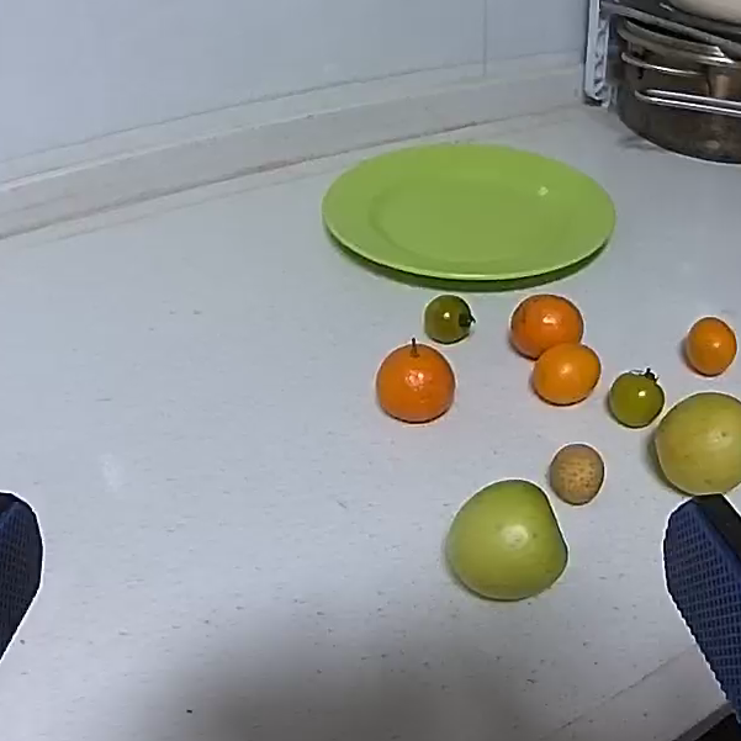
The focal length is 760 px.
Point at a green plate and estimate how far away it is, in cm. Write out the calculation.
Pixel: (454, 211)
Endpoints: (323, 212), (614, 212)
Apparent size = 614 − 323 = 291 px
Real size ≈ 22.3 cm
Distance = focal length × real size ÷ apparent size = 760 × 22.3 ÷ 291 = 58.2 cm
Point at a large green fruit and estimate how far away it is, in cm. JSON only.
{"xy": [508, 551], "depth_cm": 28.1}
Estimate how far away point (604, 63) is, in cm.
77.3
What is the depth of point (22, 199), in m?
0.608
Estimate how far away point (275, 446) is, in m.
0.391
